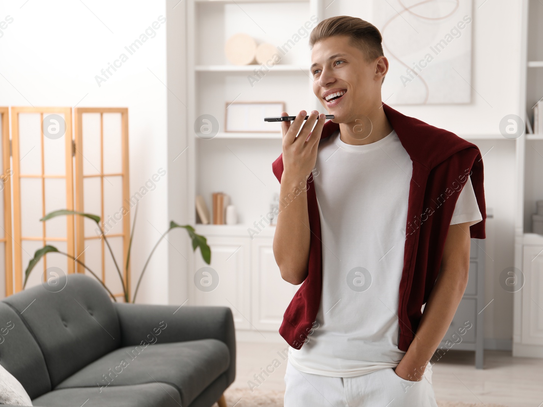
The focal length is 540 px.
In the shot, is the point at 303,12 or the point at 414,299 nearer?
the point at 414,299

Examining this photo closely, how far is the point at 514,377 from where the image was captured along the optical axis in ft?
11.1

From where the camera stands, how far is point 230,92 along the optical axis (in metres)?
4.25

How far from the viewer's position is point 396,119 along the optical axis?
47.0 inches

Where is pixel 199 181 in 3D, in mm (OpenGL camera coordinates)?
(-578, 175, -4377)

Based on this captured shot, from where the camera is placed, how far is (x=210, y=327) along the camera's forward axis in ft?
9.56

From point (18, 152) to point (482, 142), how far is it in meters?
3.14

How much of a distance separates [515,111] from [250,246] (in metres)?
2.14

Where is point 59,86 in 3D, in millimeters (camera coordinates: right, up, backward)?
(-1534, 846, -3954)

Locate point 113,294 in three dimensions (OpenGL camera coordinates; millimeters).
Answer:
(-1095, -631, -3784)

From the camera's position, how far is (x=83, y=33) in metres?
3.90

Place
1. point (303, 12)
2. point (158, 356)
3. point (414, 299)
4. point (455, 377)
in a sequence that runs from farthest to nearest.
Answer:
1. point (303, 12)
2. point (455, 377)
3. point (158, 356)
4. point (414, 299)

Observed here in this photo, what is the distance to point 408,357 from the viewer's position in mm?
1110

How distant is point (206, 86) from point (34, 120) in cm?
135

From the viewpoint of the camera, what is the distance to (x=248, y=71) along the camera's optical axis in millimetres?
4169

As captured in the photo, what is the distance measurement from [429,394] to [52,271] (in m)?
2.94

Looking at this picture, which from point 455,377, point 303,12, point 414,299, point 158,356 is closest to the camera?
point 414,299

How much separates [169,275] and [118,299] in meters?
0.39

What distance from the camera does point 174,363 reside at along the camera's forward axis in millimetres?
2493

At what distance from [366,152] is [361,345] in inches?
16.2

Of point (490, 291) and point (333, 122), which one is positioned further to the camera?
point (490, 291)

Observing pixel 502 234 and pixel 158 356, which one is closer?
pixel 158 356

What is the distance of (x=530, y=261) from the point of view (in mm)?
3644
